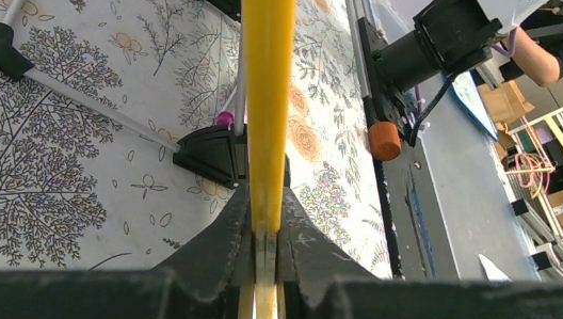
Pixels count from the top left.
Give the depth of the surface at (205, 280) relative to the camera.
7.5 cm
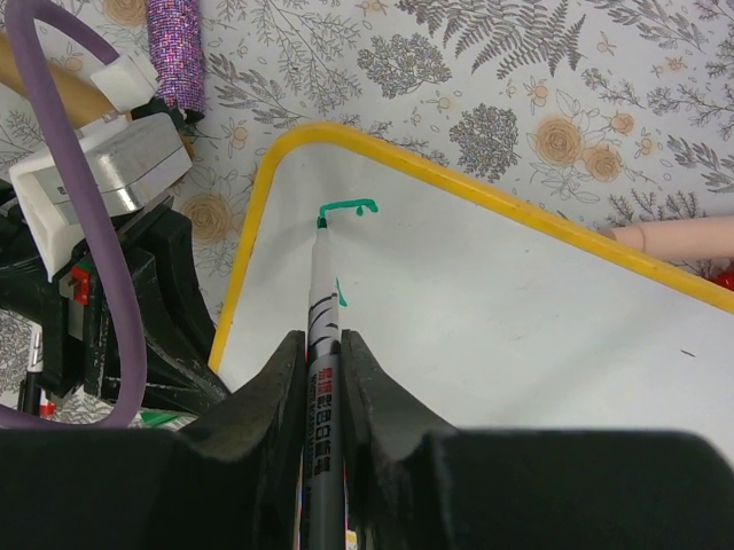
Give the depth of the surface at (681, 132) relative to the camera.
43.3 cm
